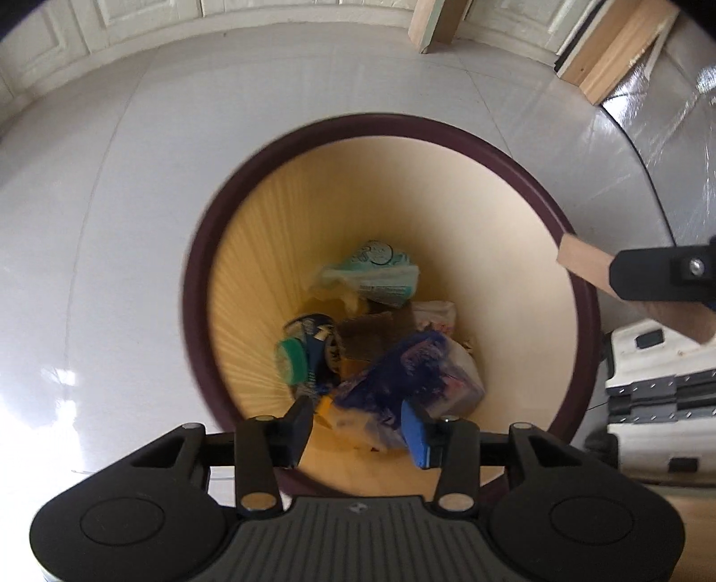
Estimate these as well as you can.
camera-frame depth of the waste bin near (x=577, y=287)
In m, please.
0.194
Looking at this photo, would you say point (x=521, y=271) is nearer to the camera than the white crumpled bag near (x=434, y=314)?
Yep
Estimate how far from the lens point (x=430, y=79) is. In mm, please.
572
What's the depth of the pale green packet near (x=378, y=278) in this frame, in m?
0.315
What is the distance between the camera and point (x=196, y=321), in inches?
6.3
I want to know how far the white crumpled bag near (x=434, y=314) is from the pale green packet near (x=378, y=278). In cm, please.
7.4
